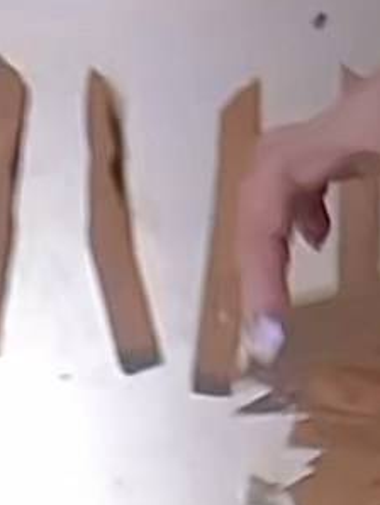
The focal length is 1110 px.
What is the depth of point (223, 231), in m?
0.446
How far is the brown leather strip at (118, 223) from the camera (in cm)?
44.8
